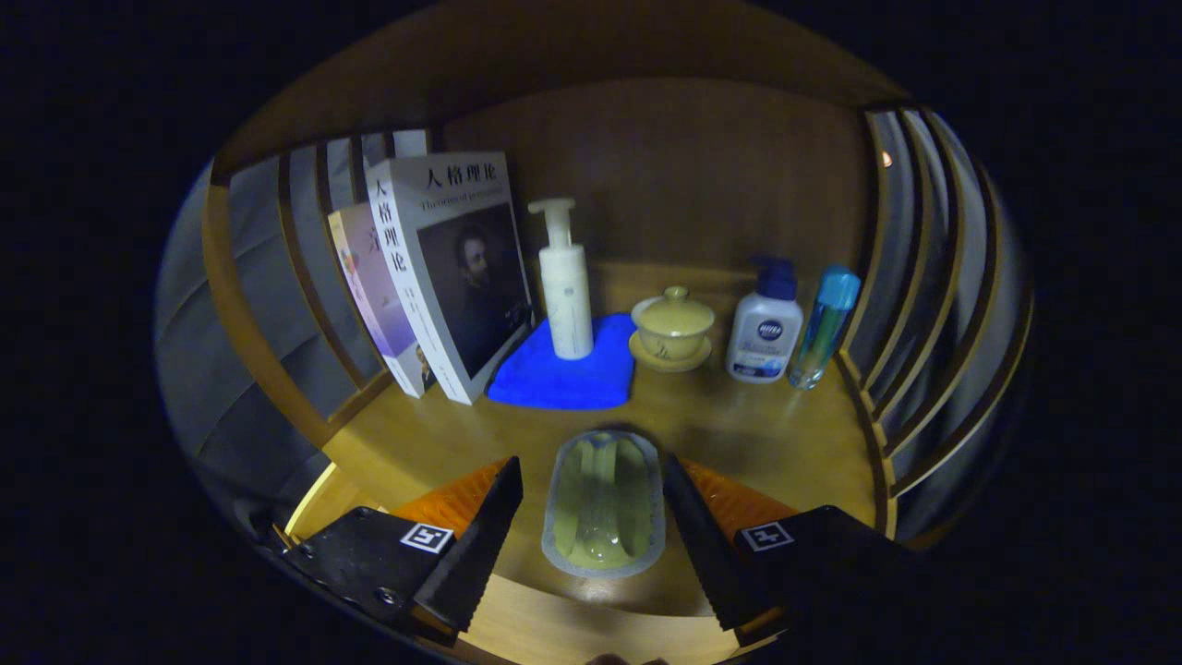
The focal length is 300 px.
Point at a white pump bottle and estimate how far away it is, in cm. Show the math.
Position in the image: (565, 286)
Edge pixels: (541, 283), (587, 275)
Span in the image = sqrt((587 - 541)^2 + (283 - 275)^2) = 47 px
Real span ≈ 4.3 cm
Distance = focal length * real span / span in the image = 300 * 4.3 / 47 = 27.4 cm
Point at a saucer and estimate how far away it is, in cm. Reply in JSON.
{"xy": [671, 364], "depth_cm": 29.4}
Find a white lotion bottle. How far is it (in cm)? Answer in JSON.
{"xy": [765, 328], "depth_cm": 23.4}
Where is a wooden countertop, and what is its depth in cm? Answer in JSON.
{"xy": [757, 434], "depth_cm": 22.3}
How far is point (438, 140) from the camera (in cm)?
28.7
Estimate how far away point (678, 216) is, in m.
0.288
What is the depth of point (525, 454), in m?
0.231
